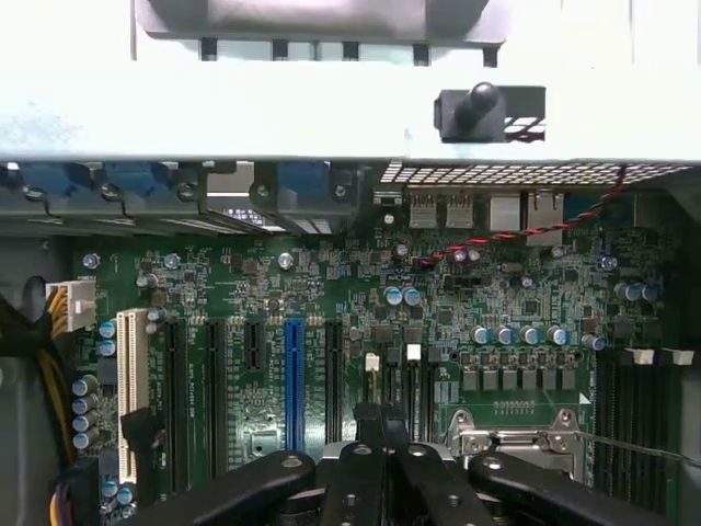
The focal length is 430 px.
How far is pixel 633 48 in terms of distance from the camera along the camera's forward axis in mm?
244

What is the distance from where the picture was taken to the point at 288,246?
0.22 metres

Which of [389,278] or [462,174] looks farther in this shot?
[389,278]

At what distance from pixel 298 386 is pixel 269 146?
16.7 centimetres

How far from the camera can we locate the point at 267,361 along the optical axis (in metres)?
0.22

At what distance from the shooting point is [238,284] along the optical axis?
0.22 metres

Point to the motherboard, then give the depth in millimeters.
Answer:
[329, 307], 224 millimeters

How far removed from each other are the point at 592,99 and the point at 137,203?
0.11 meters

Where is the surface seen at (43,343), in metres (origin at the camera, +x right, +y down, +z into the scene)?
(-0.126, 0.031, 0.176)

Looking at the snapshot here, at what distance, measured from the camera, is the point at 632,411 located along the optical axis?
0.23 meters

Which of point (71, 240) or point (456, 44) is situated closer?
point (71, 240)

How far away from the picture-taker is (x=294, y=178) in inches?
4.11

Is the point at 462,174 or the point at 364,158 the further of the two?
the point at 462,174

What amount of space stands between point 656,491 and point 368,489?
0.23m

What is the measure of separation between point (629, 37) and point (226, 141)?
0.27 m

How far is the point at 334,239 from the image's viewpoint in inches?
8.82

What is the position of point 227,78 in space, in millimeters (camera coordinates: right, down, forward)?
(-21, -32, 73)

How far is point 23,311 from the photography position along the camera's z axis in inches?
7.74
